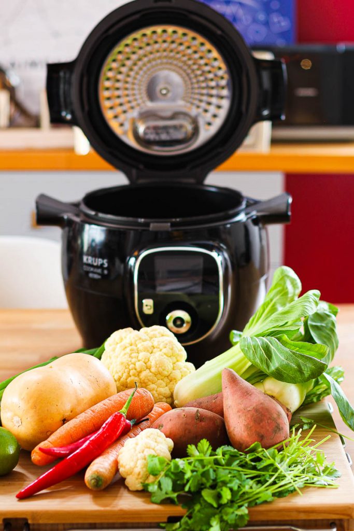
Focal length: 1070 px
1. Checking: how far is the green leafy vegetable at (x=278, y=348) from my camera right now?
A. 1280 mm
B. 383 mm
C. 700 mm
A
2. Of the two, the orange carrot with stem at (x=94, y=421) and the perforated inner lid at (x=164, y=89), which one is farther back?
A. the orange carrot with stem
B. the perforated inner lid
B
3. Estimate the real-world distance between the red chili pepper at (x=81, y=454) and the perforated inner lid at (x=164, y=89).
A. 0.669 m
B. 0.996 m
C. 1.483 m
A
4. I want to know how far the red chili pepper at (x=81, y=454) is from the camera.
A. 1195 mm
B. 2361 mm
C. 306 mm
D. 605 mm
A
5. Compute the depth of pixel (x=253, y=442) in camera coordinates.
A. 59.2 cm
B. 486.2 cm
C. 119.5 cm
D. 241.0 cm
C
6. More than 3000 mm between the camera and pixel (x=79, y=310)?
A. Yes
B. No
B
